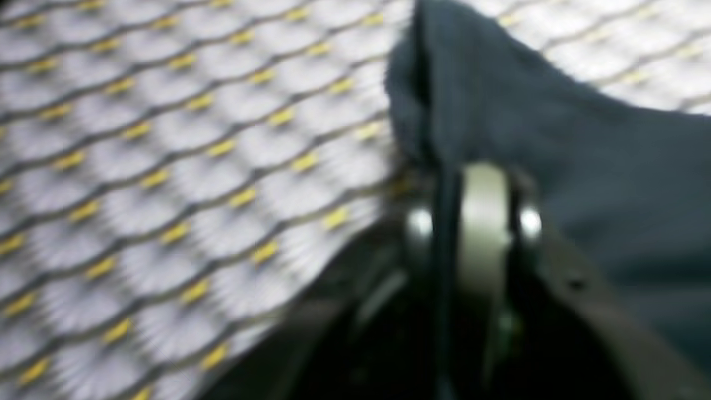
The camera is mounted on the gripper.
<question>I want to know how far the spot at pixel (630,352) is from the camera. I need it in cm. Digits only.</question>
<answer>6.5</answer>
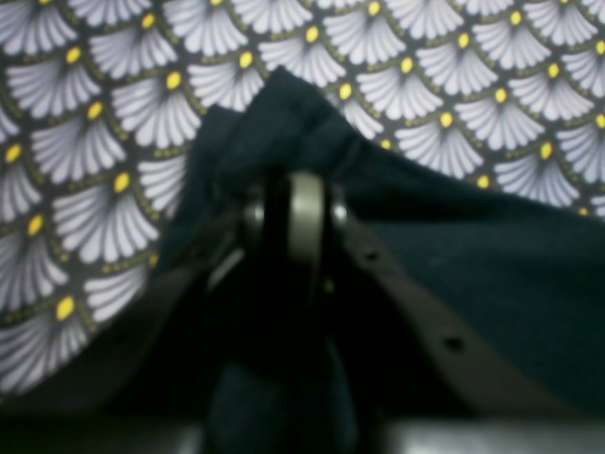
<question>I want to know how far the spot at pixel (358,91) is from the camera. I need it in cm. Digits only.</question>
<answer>17.7</answer>
